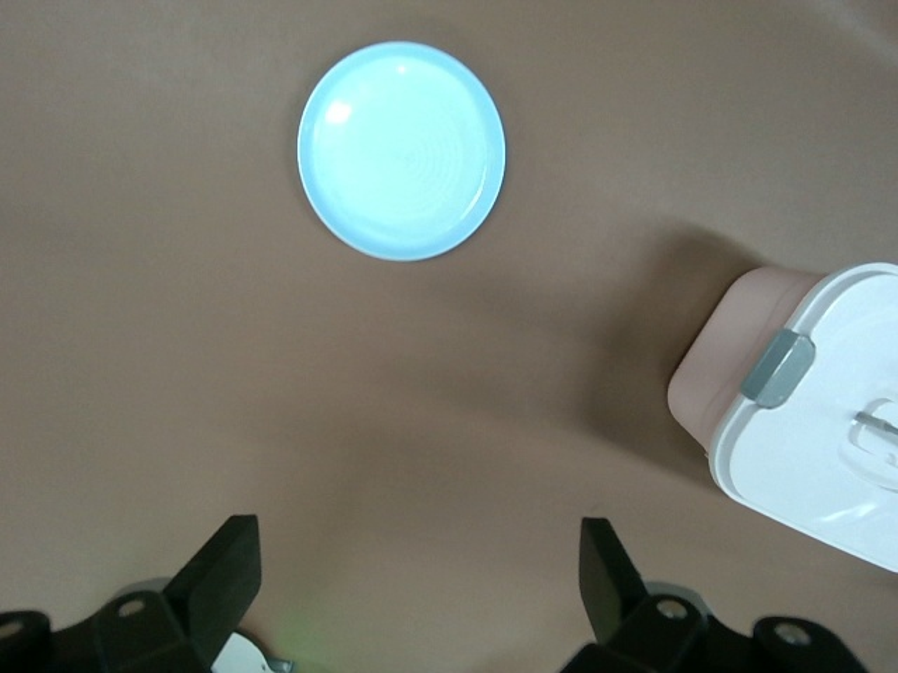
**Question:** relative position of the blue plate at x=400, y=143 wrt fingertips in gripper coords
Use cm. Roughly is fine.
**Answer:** left: 4, up: 21, forward: 35

